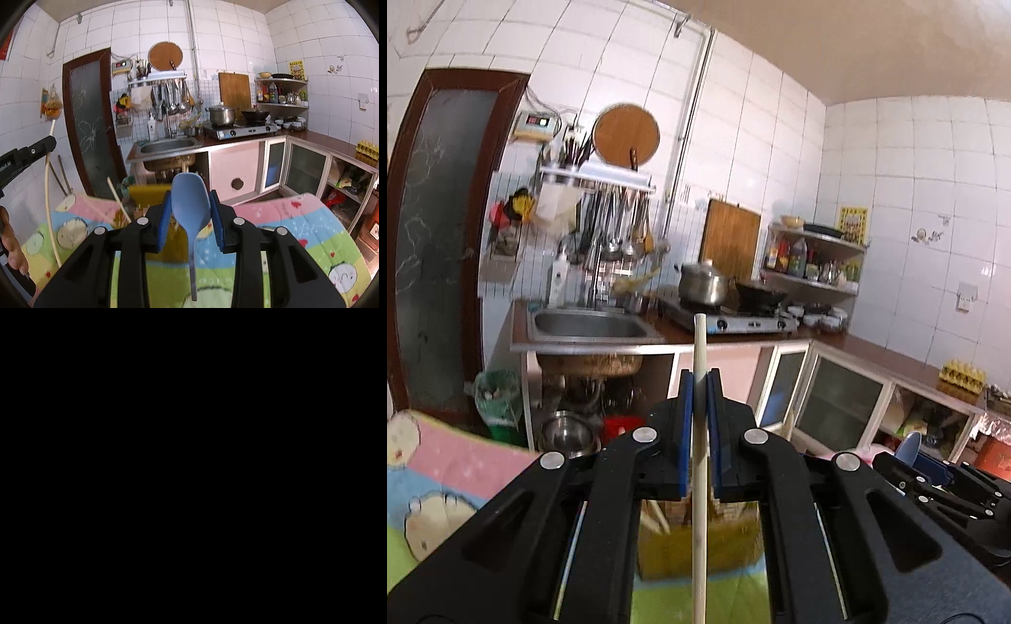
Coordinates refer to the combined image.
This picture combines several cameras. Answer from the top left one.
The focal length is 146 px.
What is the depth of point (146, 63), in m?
1.252
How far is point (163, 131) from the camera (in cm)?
151.0
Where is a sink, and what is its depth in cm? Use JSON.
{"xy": [165, 144], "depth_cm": 126.8}
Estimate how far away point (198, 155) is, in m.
1.226
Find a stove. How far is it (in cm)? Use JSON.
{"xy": [239, 130], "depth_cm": 120.2}
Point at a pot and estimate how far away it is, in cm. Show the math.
Pixel: (221, 113)
Edges: (209, 116), (234, 113)
Apparent size = sqrt((234 - 209)**2 + (116 - 113)**2) = 25 px
Real size ~ 23.2 cm
Depth = focal length * real size / apparent size = 146 * 23.2 / 25 = 135.5 cm
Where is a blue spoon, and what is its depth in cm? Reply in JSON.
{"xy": [190, 201], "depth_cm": 10.9}
